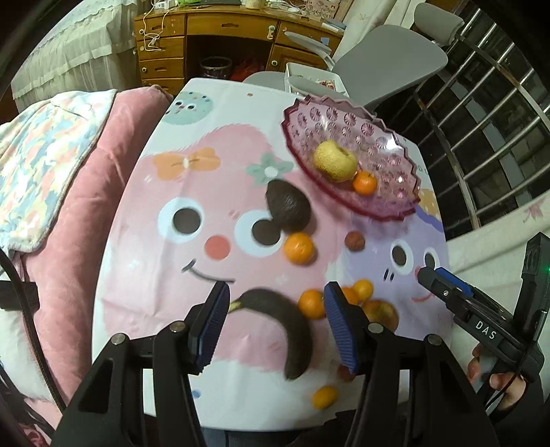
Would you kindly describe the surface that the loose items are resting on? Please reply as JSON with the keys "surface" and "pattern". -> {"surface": "table with a light-coloured covering", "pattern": "colourful shapes and dark spots"}
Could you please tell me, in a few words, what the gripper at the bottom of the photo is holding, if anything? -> Nothing; its jaws look empty
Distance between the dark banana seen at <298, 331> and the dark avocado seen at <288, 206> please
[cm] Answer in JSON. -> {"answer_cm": 15.3}
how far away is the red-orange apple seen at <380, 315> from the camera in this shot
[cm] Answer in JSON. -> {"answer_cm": 23.3}
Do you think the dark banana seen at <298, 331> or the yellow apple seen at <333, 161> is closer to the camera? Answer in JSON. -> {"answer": "dark banana"}
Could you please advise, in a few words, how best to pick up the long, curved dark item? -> Gently grip across its middle
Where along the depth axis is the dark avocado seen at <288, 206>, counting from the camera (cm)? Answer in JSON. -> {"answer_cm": 26.1}
